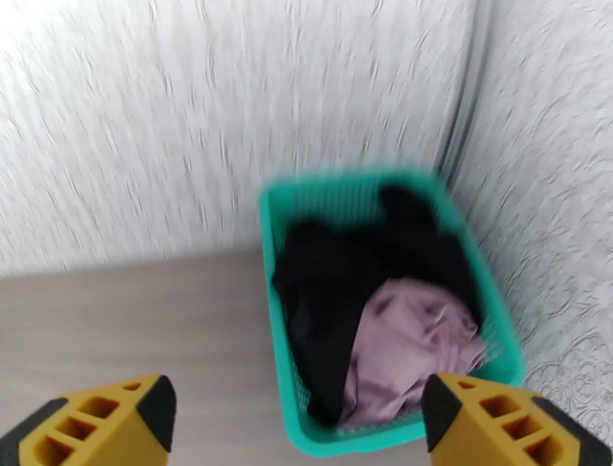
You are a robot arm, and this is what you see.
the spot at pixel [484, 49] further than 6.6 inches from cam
Yes.
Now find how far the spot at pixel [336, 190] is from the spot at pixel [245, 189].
About 5 inches apart.
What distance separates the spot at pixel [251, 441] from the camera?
12 inches or so.
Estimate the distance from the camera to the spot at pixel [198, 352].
Roughly 15 inches from the viewpoint.
